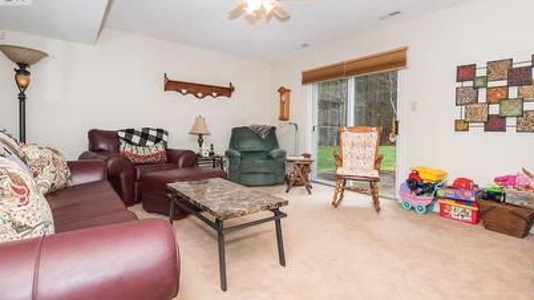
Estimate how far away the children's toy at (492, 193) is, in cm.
248.9
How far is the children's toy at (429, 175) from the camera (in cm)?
299.0
